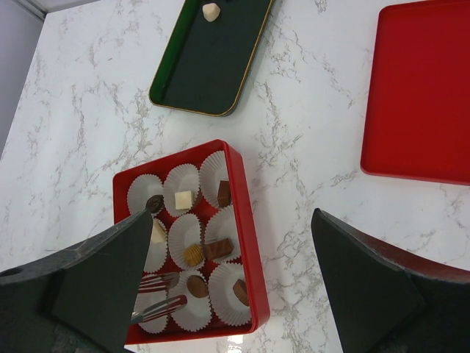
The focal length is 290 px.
**If the gripper pulled the flat red lid located at (422, 95) sideways toward itself, which way would the flat red lid located at (422, 95) slide, right or left, from the camera's view?
(A) left
(B) right**
A

**If this photo were printed as a transparency, would the flat red lid located at (422, 95) appear on the right or left when viewed face-down?
(A) right
(B) left**
B

